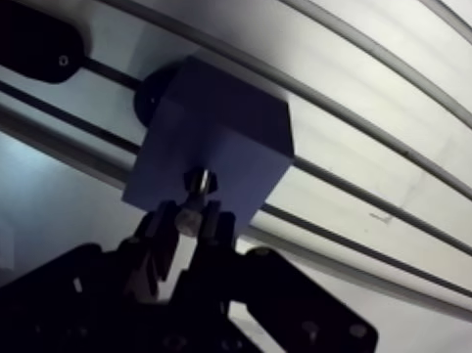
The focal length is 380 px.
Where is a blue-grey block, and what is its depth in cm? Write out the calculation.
Position in the image: (219, 130)
Opposite edges: (150, 124), (274, 185)
Apparent span = sqrt((274 - 150)**2 + (185 - 124)**2) = 138 px
Real span ~ 7.3 cm
Distance = focal length * real span / apparent span = 380 * 7.3 / 138 = 20.1 cm
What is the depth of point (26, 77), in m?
0.236
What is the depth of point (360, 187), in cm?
29.6
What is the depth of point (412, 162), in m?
0.274
